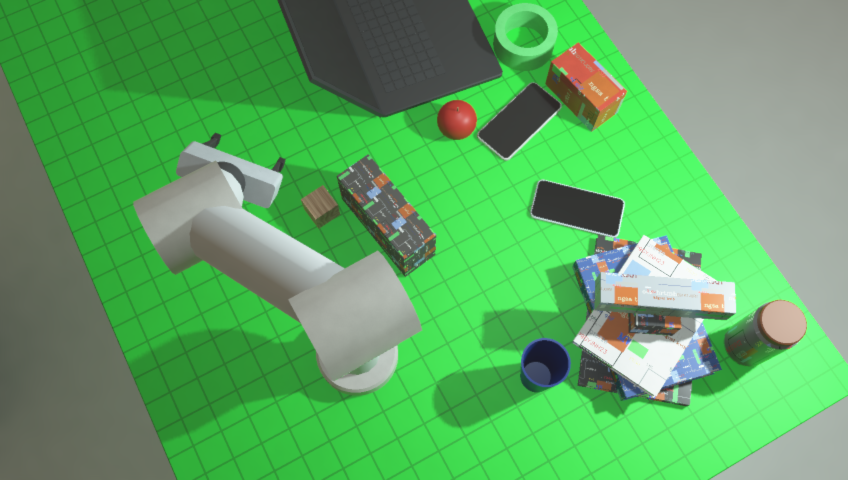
Distance of the box near <387, 215> from the lens (cm)? Just the number.
125

Quick one: the jar near <765, 333> nearer the lens than the block near <320, 206>?
Yep.

Which one is closer up, the point at <167, 194> or the point at <398, 263>?
point at <167, 194>

depth of the point at <777, 142>
(in cm) Just the number.
220

What is the depth value of the point at <87, 303> (cm)? Just the number.
204

what is distance of the point at <642, 326> to the camera
(in cm) Just the number.
118

